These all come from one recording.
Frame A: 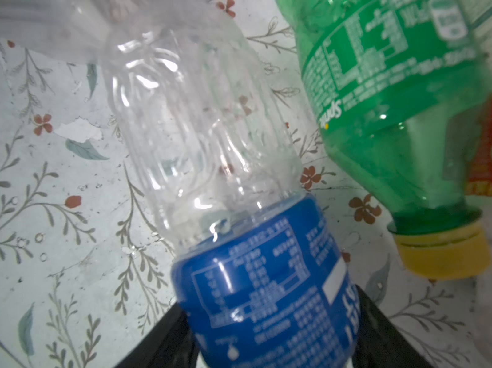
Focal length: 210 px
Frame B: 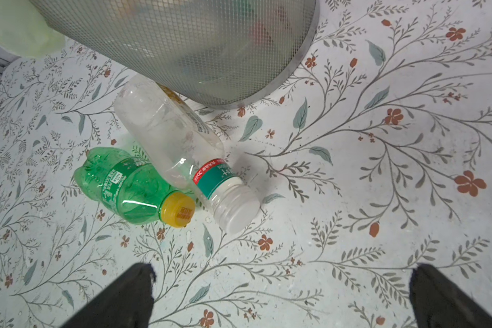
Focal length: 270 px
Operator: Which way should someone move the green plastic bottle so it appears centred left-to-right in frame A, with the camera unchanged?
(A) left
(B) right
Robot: A
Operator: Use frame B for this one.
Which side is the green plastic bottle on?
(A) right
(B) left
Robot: B
